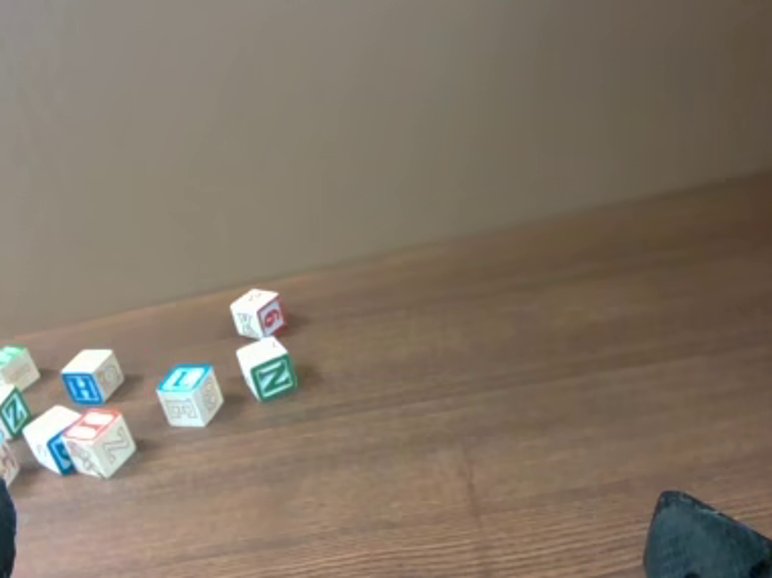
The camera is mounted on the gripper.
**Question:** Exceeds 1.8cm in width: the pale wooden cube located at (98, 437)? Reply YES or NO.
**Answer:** YES

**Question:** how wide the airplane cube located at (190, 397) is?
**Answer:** about 4.2cm

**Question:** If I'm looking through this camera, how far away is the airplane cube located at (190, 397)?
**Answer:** about 43.5cm

